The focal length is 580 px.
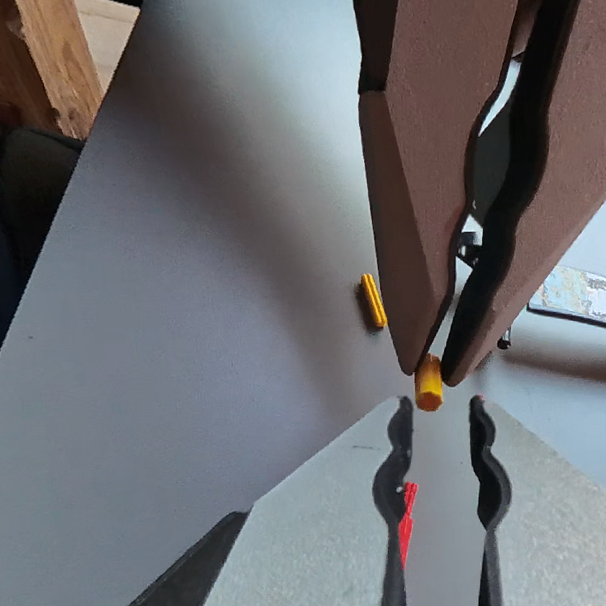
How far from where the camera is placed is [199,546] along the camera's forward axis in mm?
88

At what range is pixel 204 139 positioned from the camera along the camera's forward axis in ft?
0.936

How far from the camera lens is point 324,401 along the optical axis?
0.675ft

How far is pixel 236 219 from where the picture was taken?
0.847ft

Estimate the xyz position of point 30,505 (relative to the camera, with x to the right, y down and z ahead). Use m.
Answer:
(-0.078, 0.062, 0.184)

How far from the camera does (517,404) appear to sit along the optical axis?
20.4 cm

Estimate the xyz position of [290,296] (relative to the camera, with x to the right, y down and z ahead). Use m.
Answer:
(-0.002, 0.000, 0.235)

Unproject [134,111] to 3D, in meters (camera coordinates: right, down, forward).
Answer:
(-0.063, -0.072, 0.293)

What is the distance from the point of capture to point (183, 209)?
0.854ft

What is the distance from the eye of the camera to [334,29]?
0.341 m

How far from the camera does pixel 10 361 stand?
0.215m

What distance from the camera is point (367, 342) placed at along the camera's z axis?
0.222m
